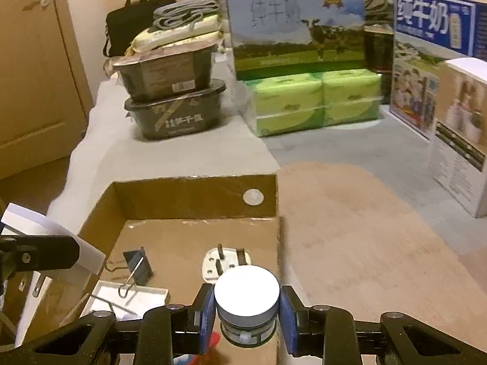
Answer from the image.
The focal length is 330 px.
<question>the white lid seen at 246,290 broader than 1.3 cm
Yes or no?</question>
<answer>Yes</answer>
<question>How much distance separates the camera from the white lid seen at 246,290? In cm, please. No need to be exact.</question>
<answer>13 cm</answer>
